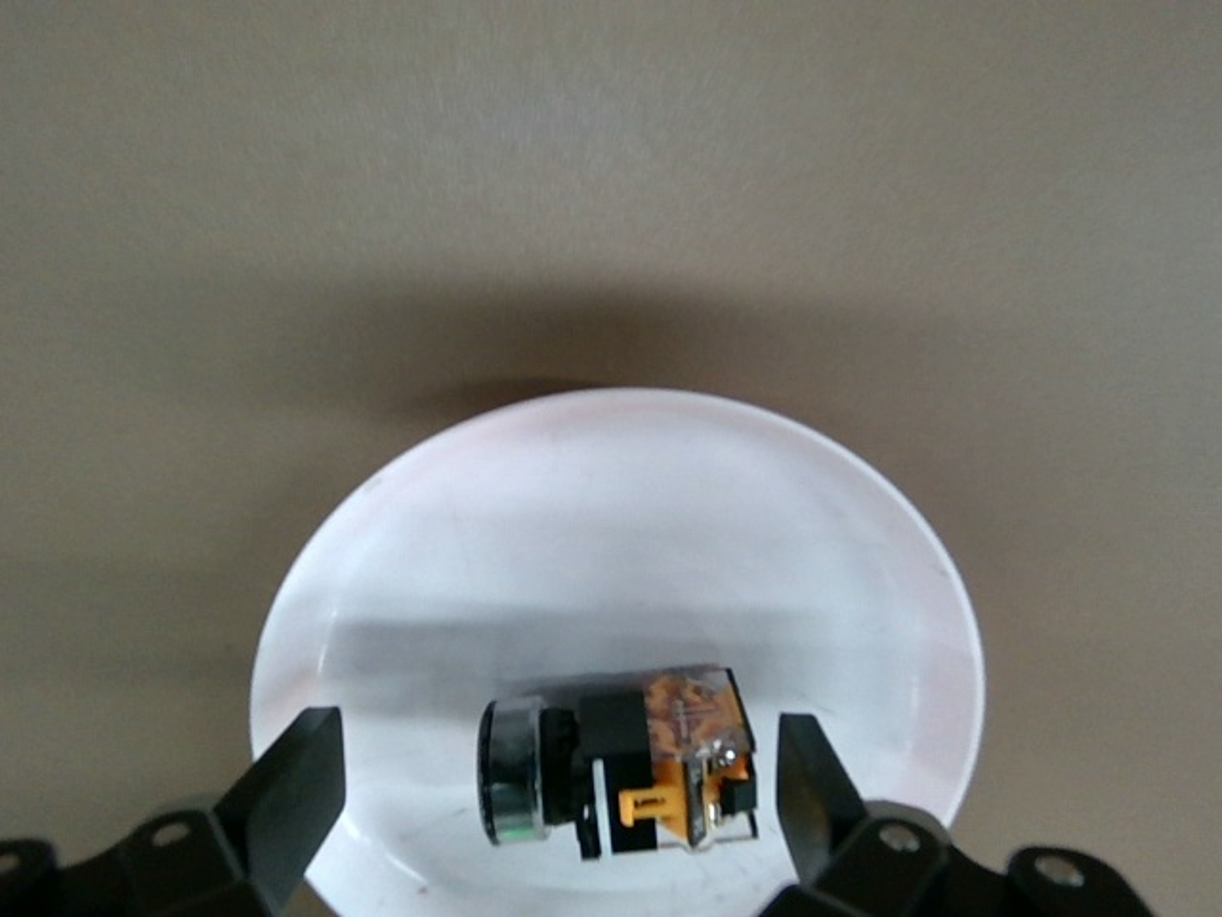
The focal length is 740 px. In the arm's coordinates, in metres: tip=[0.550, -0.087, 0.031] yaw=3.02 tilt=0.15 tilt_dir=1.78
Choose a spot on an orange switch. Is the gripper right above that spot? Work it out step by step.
Orange switch: pixel (621, 776)
Where the gripper would land: (567, 649)
Offset right in the image ≈ 0.012 m
Offset up in the image ≈ -0.016 m
Image right, in the arm's axes = (cos(yaw), sin(yaw)) = (cos(3.02), sin(3.02)) = (-0.993, 0.121)
Image up, in the arm's axes = (-sin(yaw), cos(yaw)) = (-0.121, -0.993)
Move = offset right · image right + offset up · image up = 0.012 · (-0.993, 0.121) + (-0.016) · (-0.121, -0.993) = (-0.010, 0.017) m
New position = tip + move = (0.550, -0.087) + (-0.010, 0.017) = (0.540, -0.070) m
Distance to move = √((-0.010)² + 0.017²) = 0.01972 m
Lined up (within 0.02 m)? 0.01972 < 0.02, so yes
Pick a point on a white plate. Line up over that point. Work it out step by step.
White plate: pixel (631, 497)
Where the gripper would land: (567, 649)
Offset right in the image ≈ 0.017 m
Offset up in the image ≈ 0.043 m
Image right, in the arm's axes = (cos(yaw), sin(yaw)) = (cos(3.02), sin(3.02)) = (-0.993, 0.121)
Image up, in the arm's axes = (-sin(yaw), cos(yaw)) = (-0.121, -0.993)
Move = offset right · image right + offset up · image up = 0.017 · (-0.993, 0.121) + 0.043 · (-0.121, -0.993) = (-0.022, -0.041) m
New position = tip + move = (0.550, -0.087) + (-0.022, -0.041) = (0.528, -0.128) m
Distance to move = √((-0.022)² + (-0.041)²) = 0.047 m
Already lined up (within 0.02 m)? 0.047 ≥ 0.02, so no
